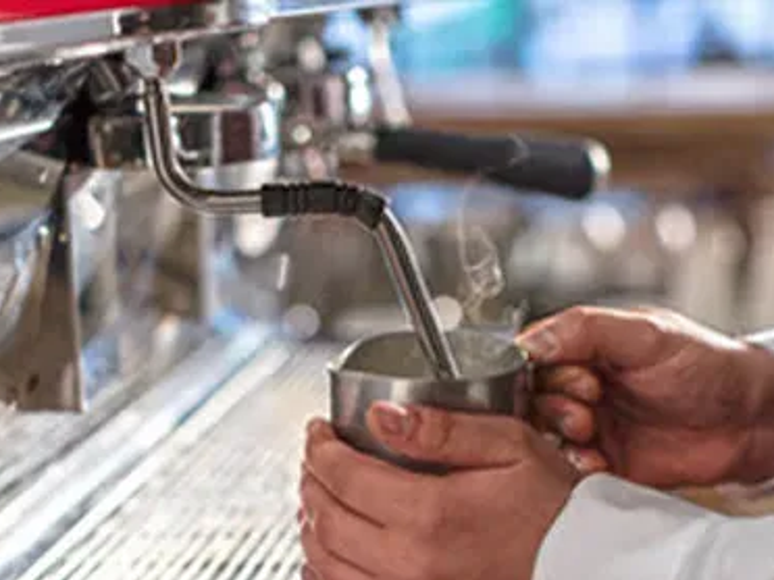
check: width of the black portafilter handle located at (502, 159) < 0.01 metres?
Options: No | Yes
No
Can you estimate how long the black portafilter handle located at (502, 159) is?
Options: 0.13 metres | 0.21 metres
0.13 metres
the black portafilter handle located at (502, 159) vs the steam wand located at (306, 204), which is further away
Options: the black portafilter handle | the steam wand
the black portafilter handle
